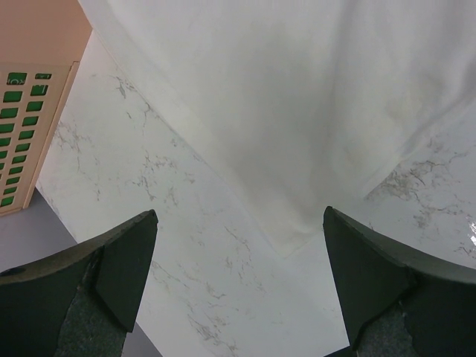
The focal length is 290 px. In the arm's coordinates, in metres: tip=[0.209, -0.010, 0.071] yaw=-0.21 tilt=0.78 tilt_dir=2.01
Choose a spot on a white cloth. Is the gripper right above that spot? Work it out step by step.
White cloth: at (303, 98)
Spot straight below the gripper: (287, 184)
Error right in the image ~ 0.008 m
Error up in the image ~ 0.057 m
Image right, in the arm's axes = (cos(yaw), sin(yaw)) = (cos(-0.21), sin(-0.21)) = (0.978, -0.208)
Image up, in the arm's axes = (-sin(yaw), cos(yaw)) = (0.208, 0.978)
Move = error right * image right + error up * image up = 0.008 * (0.978, -0.208) + 0.057 * (0.208, 0.978) = (0.020, 0.054) m
Target = tip + move = (0.209, -0.010) + (0.020, 0.054) = (0.229, 0.044) m
Length of the move = sqrt(0.020**2 + 0.054**2) = 0.058 m
Lined up (within 0.02 m)? 0.058 >= 0.02, so no
